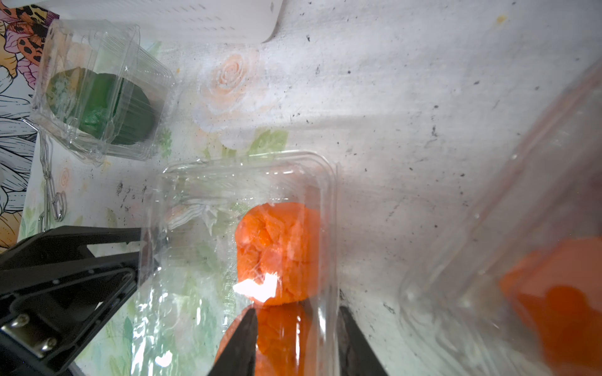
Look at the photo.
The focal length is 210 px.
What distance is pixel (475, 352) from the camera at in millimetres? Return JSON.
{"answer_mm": 118}
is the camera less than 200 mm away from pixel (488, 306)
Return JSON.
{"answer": true}
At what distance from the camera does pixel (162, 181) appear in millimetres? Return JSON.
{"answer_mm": 244}
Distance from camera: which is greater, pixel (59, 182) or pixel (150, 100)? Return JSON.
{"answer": "pixel (59, 182)"}
